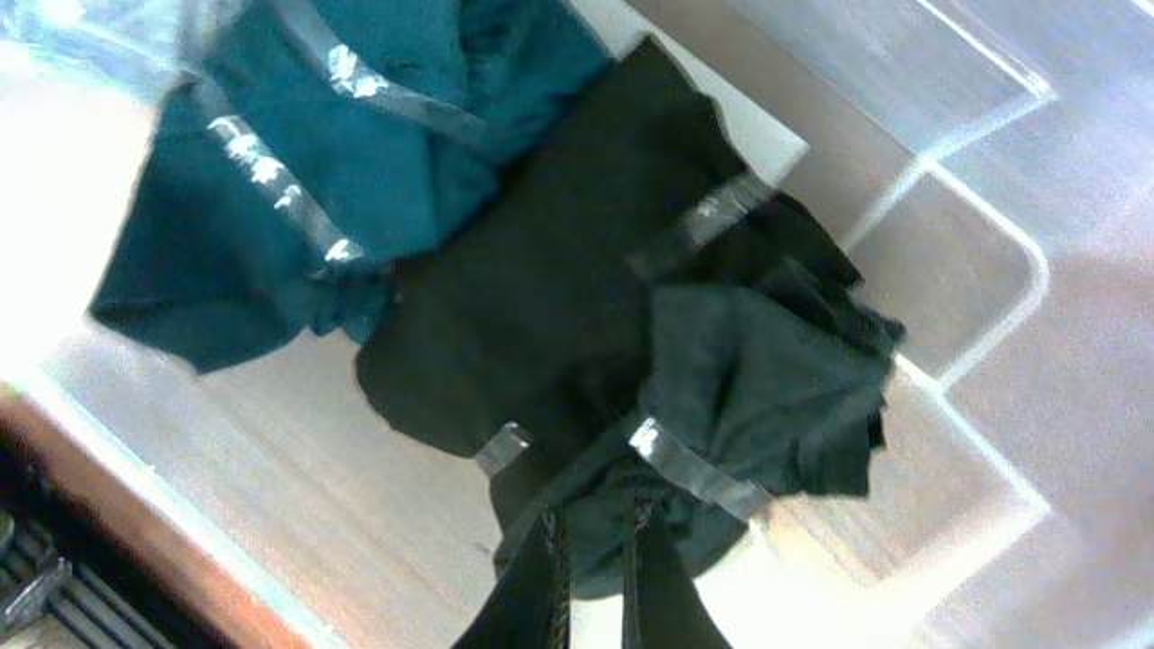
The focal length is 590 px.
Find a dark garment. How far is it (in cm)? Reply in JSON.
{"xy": [219, 287], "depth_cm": 25.0}
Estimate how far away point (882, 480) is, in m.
0.28
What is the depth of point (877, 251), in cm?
25.8
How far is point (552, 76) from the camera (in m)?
0.22
